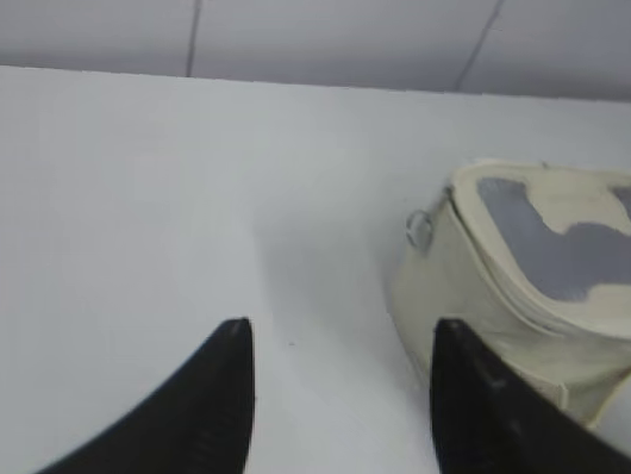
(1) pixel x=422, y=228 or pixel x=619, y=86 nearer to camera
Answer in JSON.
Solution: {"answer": "pixel x=422, y=228"}
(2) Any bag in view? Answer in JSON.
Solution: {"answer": true}
